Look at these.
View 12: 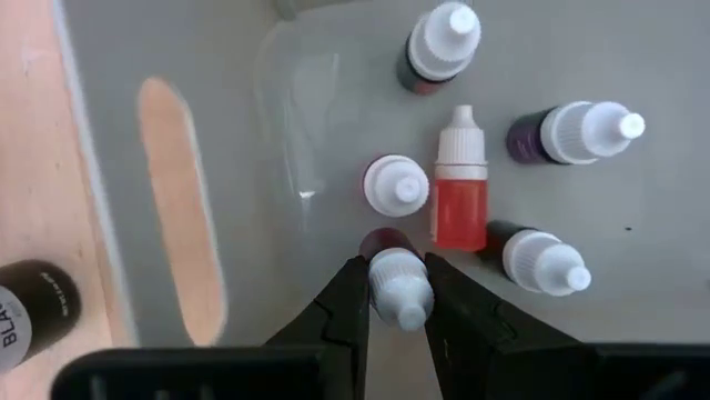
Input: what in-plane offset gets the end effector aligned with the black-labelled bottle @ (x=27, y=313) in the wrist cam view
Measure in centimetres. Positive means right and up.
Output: -11.8, -1.8
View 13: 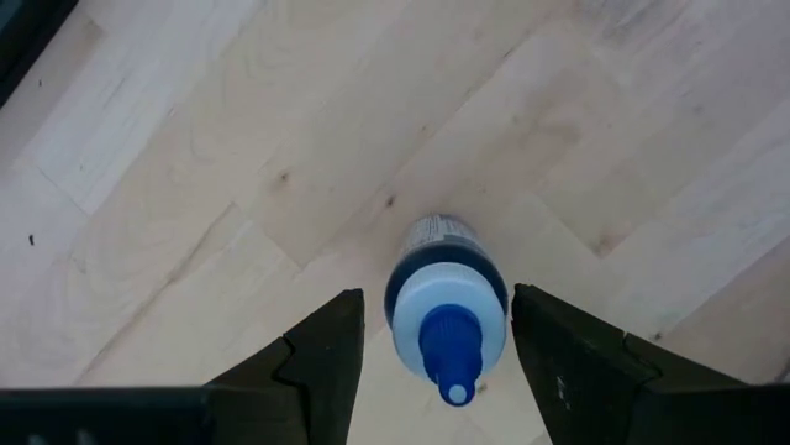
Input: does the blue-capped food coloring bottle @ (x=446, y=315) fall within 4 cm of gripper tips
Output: Yes
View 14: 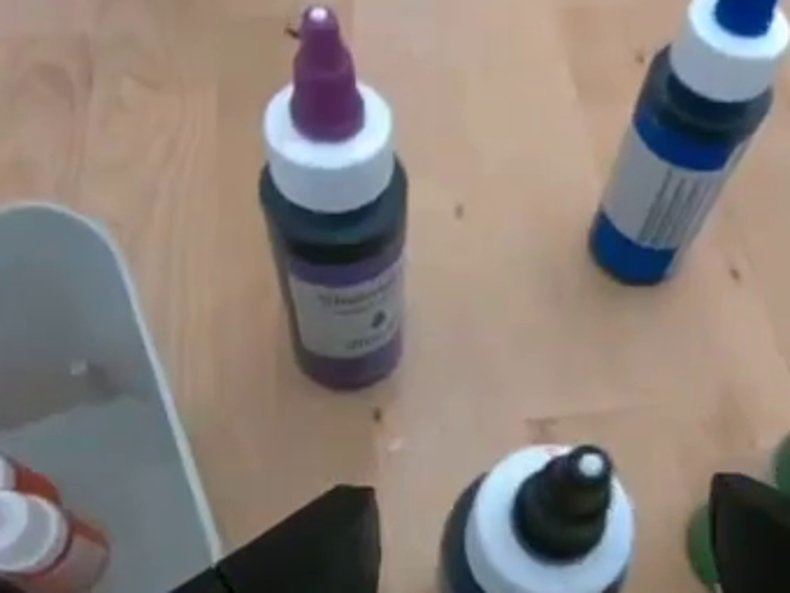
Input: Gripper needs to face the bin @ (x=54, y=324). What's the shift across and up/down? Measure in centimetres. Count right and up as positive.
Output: -11.6, +0.1
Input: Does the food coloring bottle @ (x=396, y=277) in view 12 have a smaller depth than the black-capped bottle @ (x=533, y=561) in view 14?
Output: Yes
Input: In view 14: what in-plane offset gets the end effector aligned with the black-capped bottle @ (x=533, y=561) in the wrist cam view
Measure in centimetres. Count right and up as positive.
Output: -0.2, -1.5
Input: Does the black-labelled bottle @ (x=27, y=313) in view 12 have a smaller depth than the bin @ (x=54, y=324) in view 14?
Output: Yes
